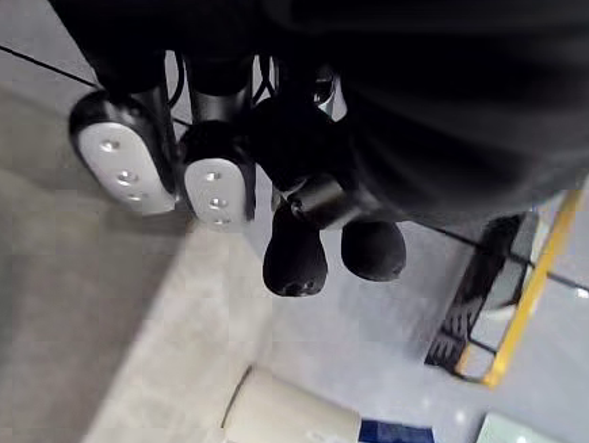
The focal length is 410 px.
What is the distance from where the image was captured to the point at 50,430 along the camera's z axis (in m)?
0.094

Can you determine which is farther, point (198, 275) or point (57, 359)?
point (198, 275)

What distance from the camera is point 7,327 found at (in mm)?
103

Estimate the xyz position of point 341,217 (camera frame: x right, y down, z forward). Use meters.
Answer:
(0.011, -0.001, 0.091)

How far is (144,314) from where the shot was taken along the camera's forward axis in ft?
0.349

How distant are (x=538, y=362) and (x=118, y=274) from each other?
0.576 m

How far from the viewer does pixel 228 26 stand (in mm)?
64

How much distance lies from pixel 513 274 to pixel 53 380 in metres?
0.464

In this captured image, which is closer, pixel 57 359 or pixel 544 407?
pixel 57 359

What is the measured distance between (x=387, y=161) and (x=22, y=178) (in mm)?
105

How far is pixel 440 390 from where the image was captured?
520 mm

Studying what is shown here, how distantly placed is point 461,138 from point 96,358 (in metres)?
0.097

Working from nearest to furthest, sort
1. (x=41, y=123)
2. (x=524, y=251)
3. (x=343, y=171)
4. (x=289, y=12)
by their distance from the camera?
(x=289, y=12) < (x=343, y=171) < (x=41, y=123) < (x=524, y=251)

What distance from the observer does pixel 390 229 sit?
0.400 ft

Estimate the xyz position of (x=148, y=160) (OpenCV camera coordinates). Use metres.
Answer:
(-0.034, -0.014, 0.096)

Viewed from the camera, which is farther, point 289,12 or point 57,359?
point 57,359

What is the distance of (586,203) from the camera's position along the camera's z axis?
57.2cm

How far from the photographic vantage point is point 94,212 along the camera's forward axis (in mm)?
119

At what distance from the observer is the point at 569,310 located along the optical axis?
0.539 m

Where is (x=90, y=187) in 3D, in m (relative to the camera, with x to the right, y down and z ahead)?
(-0.062, -0.010, 0.122)

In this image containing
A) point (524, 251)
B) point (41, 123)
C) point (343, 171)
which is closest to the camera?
point (343, 171)

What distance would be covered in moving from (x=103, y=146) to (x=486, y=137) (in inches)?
2.99
